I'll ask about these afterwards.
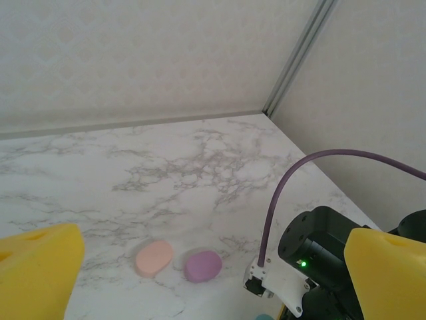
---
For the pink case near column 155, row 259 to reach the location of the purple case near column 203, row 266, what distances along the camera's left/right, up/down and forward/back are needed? 7.1cm right, 1.8cm down and 1.7cm forward.
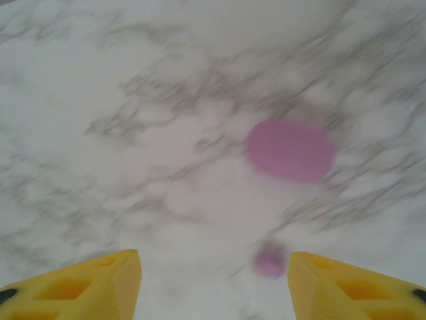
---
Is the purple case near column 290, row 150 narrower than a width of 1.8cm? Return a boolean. False
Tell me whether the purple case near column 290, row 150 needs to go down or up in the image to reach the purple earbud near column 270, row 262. Down.
